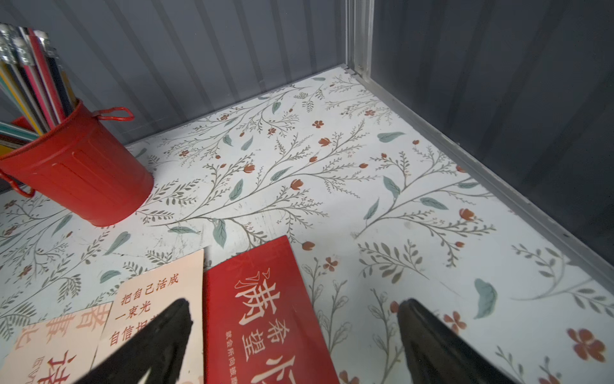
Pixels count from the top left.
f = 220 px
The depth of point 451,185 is 21.4 centimetres.
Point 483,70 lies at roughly 23.3 centimetres from the camera.
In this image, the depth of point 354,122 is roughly 30.2 centimetres.
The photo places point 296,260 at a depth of 19.5 centimetres.
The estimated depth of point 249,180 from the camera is 27.1 centimetres.
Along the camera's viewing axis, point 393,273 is 17.4 centimetres out.
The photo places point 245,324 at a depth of 17.1 centimetres.
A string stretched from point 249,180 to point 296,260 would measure 11.9 centimetres.
